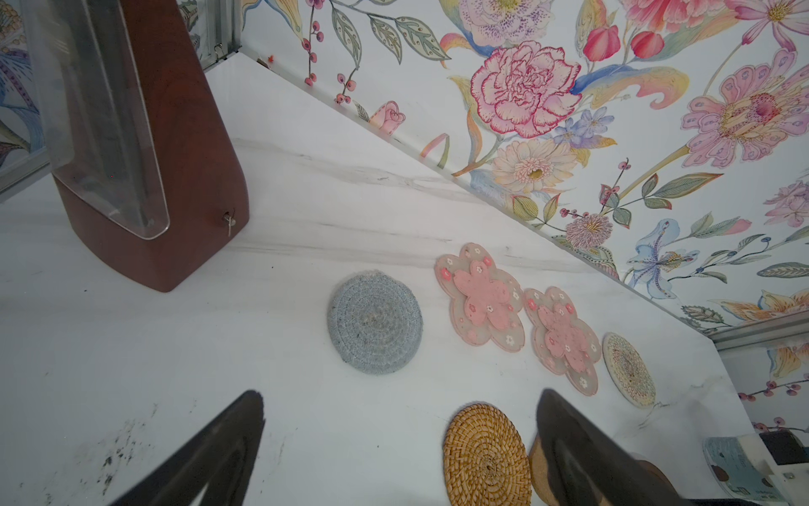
the tan rattan coaster @ 487,473 along-axis distance ahead of gripper:
10cm.
the tan rattan coaster @ 487,473 horizontal offset from tool tip:
9cm right.
Cam-frame end effector up/down to face the tan rattan coaster @ 487,473:
Down.
end effector approach offset of the grey woven coaster @ 375,313:
19cm.
